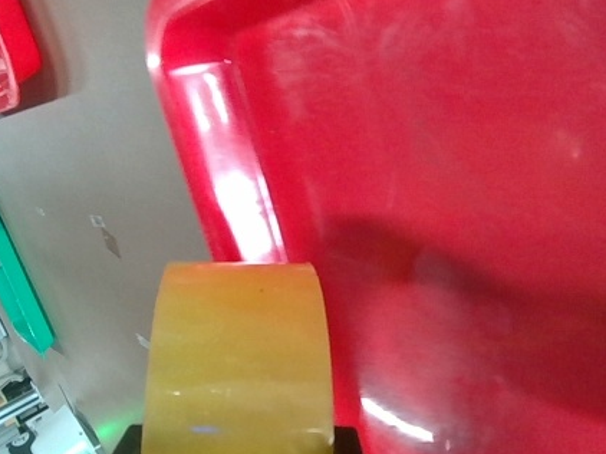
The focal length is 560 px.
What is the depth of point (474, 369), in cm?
20.9
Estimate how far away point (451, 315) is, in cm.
20.7
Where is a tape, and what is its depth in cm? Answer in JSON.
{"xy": [236, 440], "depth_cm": 13.8}
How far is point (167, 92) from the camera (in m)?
0.24
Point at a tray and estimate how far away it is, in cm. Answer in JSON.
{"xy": [539, 197], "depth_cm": 16.0}
